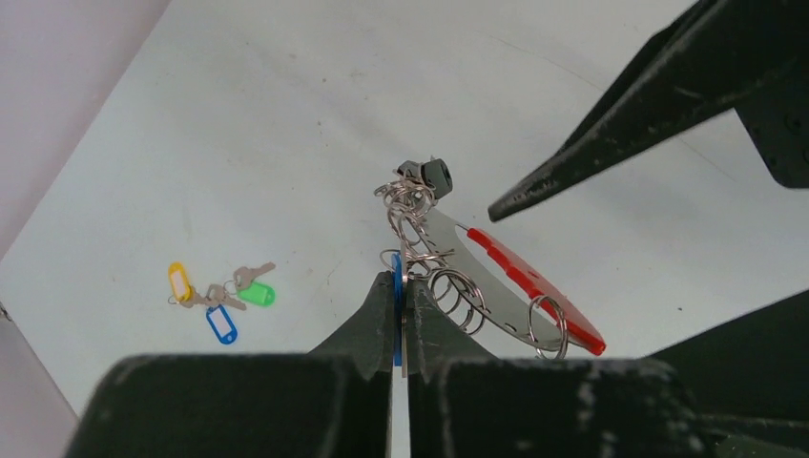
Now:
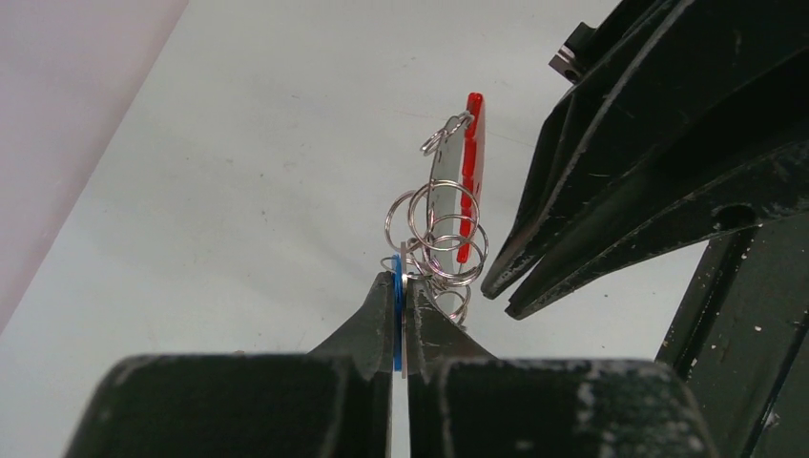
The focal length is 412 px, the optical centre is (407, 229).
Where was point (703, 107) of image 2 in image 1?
moved
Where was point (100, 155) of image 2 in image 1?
[156, 19]
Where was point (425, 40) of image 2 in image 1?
out of view
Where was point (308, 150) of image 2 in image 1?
[381, 62]
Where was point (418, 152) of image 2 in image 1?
[506, 92]
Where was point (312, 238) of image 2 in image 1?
[367, 164]
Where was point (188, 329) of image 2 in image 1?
[224, 229]
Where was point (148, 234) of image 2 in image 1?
[196, 119]
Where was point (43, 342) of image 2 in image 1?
[87, 206]
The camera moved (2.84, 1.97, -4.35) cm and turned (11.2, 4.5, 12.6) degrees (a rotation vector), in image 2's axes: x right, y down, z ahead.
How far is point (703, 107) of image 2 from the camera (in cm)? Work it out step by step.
Match in image 1: it moved, so can't triangulate
Estimated depth ≈ 8.9 cm
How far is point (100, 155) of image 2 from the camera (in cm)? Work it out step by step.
Match in image 1: (156, 19)
Lens distortion: small
With the camera's turn undone = (156, 19) rotated by (-11.2, -4.5, -12.6) degrees = (96, 164)
Parallax in y = 164 - 155 = 9 px, too small to triangulate
Estimated depth ≈ 56.5 cm
